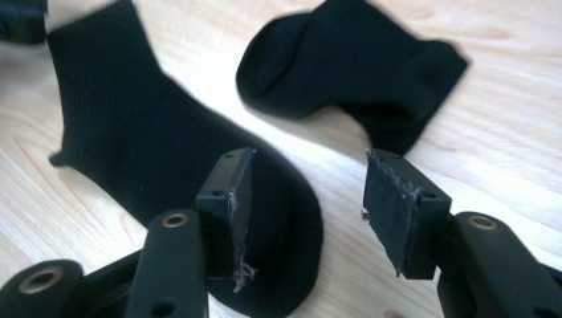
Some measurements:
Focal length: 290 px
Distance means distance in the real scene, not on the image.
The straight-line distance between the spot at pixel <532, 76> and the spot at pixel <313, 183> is 14.7 cm.
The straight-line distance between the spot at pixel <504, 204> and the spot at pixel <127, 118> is 22.6 cm.
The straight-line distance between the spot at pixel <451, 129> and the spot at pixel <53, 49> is 29.4 cm.
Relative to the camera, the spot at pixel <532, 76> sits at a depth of 17.1 cm.
